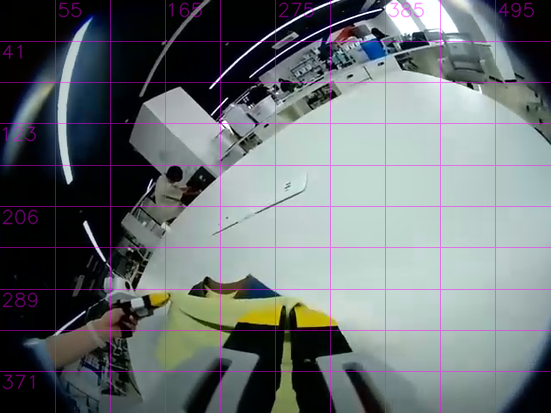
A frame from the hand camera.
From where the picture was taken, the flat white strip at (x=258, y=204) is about 14.9in away.
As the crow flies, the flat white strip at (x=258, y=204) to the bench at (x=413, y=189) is 11.6in.
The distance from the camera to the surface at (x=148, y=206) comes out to 185.6in.
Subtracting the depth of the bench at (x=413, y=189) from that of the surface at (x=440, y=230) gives -1.7in.
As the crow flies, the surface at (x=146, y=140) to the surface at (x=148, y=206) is 136.3in.
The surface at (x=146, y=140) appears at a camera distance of 84.9in.
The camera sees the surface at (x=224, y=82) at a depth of 152.3in.
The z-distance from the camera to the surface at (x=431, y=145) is 6.5in.
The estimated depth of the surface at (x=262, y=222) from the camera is 12.6in.
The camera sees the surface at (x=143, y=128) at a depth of 78.3in.
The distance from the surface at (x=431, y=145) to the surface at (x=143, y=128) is 134.3in.
